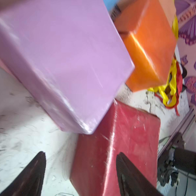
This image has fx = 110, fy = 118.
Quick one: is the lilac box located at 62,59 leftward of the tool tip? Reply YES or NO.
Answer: YES
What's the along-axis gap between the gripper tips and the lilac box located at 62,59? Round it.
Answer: 5 cm more.
